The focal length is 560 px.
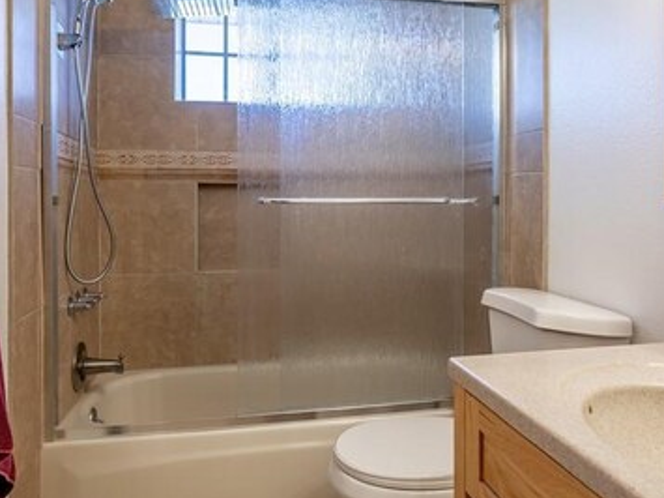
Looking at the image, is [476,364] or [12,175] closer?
[476,364]

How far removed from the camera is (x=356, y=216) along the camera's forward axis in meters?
1.87

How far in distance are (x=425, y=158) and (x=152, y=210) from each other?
1.23m

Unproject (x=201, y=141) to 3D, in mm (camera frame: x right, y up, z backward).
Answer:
(-567, 480, -2491)

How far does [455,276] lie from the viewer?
6.43ft

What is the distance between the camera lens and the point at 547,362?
961mm

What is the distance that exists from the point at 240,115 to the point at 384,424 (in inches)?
41.0

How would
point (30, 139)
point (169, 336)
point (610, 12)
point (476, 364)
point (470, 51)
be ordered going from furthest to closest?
point (169, 336)
point (470, 51)
point (30, 139)
point (610, 12)
point (476, 364)

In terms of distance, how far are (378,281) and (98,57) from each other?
5.02ft

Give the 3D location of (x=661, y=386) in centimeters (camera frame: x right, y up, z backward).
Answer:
(52, -21, -86)

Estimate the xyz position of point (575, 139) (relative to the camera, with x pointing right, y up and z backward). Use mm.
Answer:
(691, 311, -1524)

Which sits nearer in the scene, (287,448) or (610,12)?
(610,12)

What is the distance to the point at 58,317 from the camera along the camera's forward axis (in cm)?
185

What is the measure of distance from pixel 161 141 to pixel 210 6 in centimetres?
68

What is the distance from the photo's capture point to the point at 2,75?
1.43 m

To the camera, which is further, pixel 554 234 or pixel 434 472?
pixel 554 234

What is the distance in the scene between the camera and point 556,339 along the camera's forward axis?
54.7 inches

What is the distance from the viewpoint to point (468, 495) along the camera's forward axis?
96 centimetres

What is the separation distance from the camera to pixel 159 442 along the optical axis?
1.79 m

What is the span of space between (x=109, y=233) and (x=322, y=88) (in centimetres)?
112

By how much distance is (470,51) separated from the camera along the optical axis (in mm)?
1921

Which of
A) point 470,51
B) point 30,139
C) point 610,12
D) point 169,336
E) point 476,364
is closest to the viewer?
point 476,364

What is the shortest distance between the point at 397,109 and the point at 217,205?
1.02 m
